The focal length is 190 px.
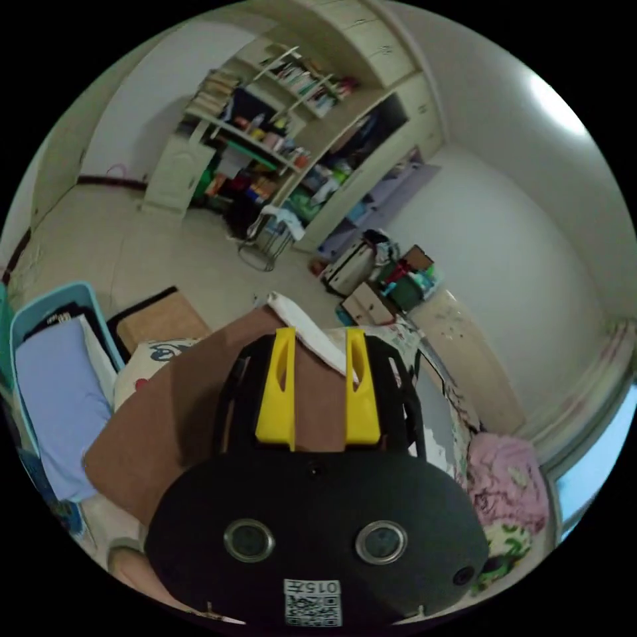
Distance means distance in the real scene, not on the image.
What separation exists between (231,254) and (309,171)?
55.16 inches

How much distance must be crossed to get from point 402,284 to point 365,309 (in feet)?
2.135

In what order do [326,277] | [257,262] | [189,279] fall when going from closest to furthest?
[189,279]
[257,262]
[326,277]

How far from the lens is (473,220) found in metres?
2.059

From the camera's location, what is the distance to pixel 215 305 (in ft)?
4.266

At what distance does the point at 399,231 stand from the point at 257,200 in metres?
2.252

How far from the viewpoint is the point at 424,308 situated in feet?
8.418

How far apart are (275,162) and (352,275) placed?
6.112ft

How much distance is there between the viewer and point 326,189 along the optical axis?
82.50 inches

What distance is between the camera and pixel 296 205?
7.233 ft

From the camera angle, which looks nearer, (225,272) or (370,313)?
(225,272)

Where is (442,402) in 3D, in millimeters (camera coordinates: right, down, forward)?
(1072, 669, 1350)

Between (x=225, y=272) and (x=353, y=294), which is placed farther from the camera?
(x=353, y=294)

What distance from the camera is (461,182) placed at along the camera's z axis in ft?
6.672

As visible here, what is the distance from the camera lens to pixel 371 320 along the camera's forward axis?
2306mm

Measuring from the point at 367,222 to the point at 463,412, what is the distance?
3.240 meters

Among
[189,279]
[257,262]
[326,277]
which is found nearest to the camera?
[189,279]

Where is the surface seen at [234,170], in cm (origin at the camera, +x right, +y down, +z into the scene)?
(-100.3, -180.6, 158.9)

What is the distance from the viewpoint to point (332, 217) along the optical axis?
2.575 metres

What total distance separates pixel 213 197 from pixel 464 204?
3749 millimetres

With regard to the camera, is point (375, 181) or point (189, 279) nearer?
point (189, 279)

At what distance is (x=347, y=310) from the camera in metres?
2.542

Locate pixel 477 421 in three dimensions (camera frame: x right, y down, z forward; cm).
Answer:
(184.7, 112.5, 155.1)
